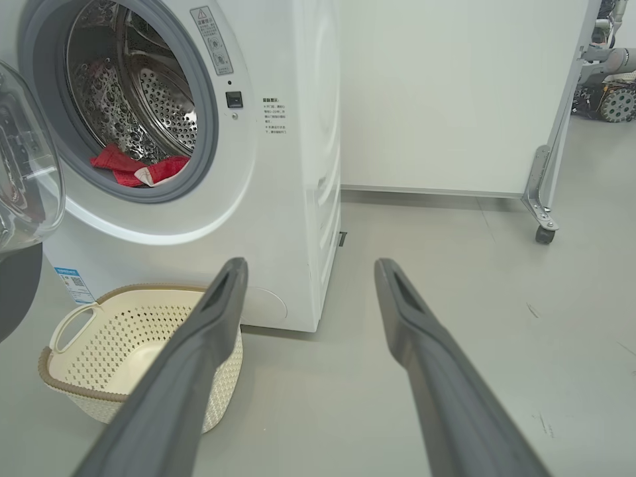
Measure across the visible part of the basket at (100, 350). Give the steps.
Physical size ≈ 23.3 cm
Opposite edges: (68, 395), (149, 285)
Apparent size = √((149 − 68)² + (395 − 285)²) = 137 px
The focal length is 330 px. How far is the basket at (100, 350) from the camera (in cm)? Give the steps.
Depth = focal length × physical size ÷ apparent size = 330 × 23.3 ÷ 137 = 56.1 cm
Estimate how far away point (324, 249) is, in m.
0.666
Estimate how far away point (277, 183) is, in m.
0.478
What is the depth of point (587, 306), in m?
0.711
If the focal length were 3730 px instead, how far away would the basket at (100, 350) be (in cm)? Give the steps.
Depth = focal length × physical size ÷ apparent size = 3730 × 23.3 ÷ 137 = 634.4 cm
